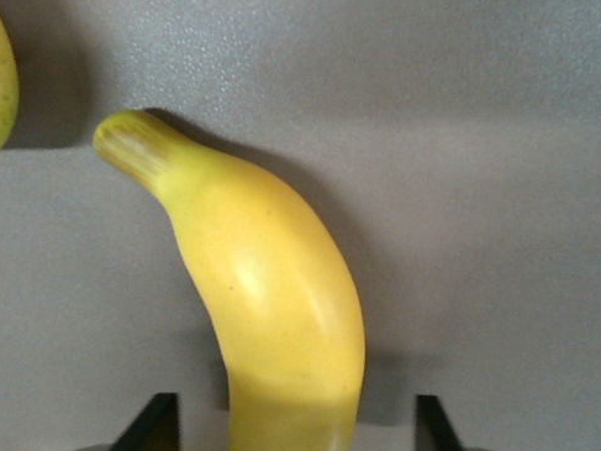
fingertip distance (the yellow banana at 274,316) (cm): 7
